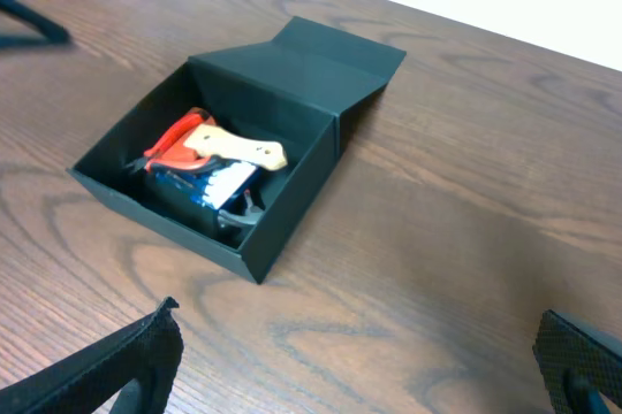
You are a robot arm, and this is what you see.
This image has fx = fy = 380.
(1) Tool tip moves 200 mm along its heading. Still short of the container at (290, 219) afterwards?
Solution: yes
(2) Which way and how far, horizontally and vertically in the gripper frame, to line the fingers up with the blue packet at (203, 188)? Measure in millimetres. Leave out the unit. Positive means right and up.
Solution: -166, -79
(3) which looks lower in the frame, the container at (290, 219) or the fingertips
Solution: the fingertips
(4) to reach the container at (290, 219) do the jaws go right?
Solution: no
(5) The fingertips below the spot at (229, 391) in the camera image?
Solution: no
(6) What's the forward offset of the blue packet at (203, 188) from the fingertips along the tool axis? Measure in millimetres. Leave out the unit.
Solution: 301
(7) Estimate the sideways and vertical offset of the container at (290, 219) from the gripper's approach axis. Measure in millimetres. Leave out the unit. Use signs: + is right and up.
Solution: -69, -105
